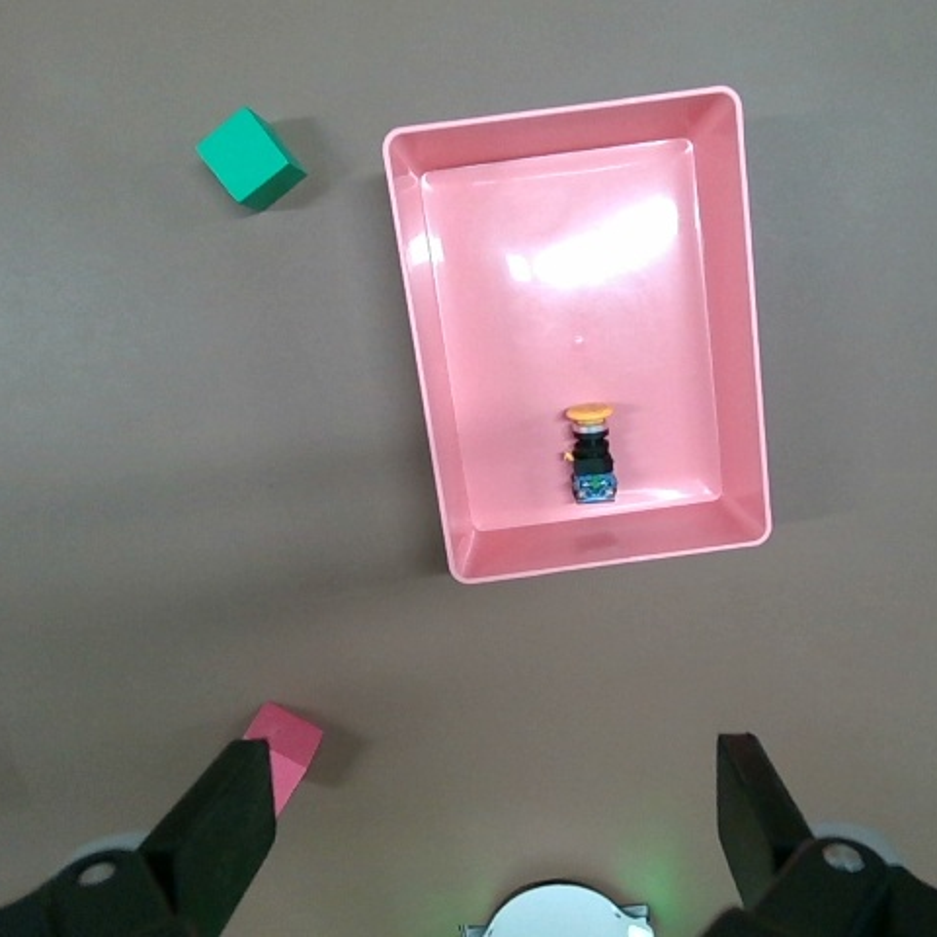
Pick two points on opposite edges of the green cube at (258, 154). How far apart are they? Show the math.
Actual span ≈ 5.1 cm
Edge pixels: (223, 182), (278, 139)
Apparent span = sqrt((278 - 223)^2 + (182 - 139)^2) = 70 px
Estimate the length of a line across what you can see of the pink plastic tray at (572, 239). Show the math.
Actual span ≈ 32.5 cm
Edge pixels: (559, 109), (618, 560)
Apparent span = sqrt((618 - 559)^2 + (560 - 109)^2) = 455 px
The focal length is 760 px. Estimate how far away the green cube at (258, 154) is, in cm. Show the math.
Depth = focal length * actual span / apparent span = 760 * 5.1 / 70 = 55.4 cm
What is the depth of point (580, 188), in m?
0.596
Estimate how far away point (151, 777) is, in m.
0.698
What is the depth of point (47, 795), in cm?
69.9
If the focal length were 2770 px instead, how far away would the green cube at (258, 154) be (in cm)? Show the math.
Depth = focal length * actual span / apparent span = 2770 * 5.1 / 70 = 201.8 cm
